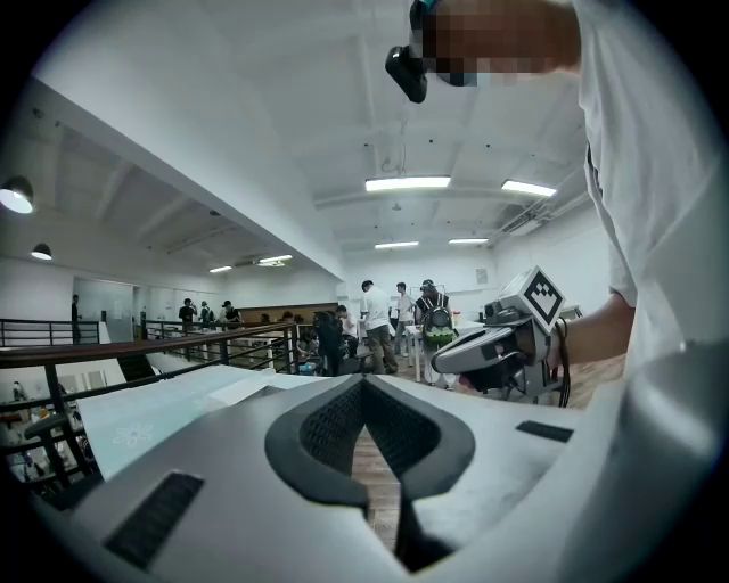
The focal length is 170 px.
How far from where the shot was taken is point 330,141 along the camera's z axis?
220.7cm

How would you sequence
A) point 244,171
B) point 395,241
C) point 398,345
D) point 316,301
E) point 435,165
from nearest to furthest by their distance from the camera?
point 244,171 < point 435,165 < point 398,345 < point 395,241 < point 316,301

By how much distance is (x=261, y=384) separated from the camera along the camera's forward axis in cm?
67.7

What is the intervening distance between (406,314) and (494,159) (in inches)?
151.33

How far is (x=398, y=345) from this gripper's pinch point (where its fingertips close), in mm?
4294

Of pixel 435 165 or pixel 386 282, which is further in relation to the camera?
pixel 386 282

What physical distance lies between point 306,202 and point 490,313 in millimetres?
3766

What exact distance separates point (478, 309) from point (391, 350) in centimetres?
463.1

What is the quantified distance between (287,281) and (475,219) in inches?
260.86

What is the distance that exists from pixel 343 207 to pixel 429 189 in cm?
203.1

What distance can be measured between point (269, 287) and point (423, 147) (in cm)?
626.9

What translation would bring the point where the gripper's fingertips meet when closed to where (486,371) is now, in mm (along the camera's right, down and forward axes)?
(159, 56, 83)

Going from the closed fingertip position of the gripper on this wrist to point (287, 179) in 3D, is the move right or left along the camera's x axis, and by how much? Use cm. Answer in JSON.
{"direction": "left", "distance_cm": 126.0}

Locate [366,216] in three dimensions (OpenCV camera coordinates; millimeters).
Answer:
(54, -1976, 4327)

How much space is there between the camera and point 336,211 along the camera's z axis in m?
3.98

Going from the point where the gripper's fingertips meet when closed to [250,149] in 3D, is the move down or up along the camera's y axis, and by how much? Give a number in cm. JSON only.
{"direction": "up", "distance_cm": 175.1}

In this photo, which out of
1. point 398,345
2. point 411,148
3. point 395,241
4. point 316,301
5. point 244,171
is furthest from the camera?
point 316,301

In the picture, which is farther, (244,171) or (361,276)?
(361,276)

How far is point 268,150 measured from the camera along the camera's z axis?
5.897ft

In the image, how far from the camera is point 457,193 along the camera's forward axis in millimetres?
3272

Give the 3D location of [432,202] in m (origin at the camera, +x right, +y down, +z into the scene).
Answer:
(1.668, -2.197, 3.777)

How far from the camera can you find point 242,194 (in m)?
1.48

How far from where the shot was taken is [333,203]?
354.5cm

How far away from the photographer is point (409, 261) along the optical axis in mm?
5961

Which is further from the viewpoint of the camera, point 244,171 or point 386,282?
point 386,282

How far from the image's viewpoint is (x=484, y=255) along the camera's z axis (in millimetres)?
5711

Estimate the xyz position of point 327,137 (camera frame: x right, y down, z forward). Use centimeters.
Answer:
(-57.1, -241.2, 211.8)
